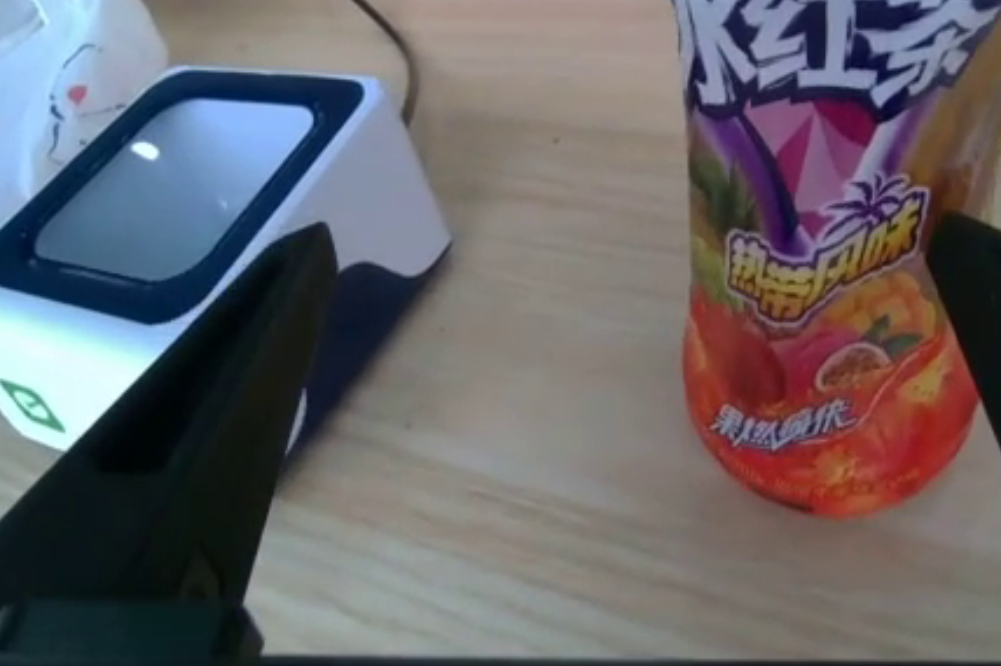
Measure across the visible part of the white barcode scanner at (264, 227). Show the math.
Actual size ≈ 13.3 cm
Edges: (40, 440), (392, 107)
Apparent size = √((392 - 40)² + (440 - 107)²) = 485 px
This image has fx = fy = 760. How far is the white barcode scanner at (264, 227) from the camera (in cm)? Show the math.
Distance from the camera = focal length × actual size / apparent size = 760 × 13.3 / 485 = 20.8 cm
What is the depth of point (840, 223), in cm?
11.0
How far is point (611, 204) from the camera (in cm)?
25.7
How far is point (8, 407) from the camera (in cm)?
20.9
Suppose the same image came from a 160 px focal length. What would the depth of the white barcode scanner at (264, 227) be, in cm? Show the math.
Distance from the camera = focal length × actual size / apparent size = 160 × 13.3 / 485 = 4.4 cm
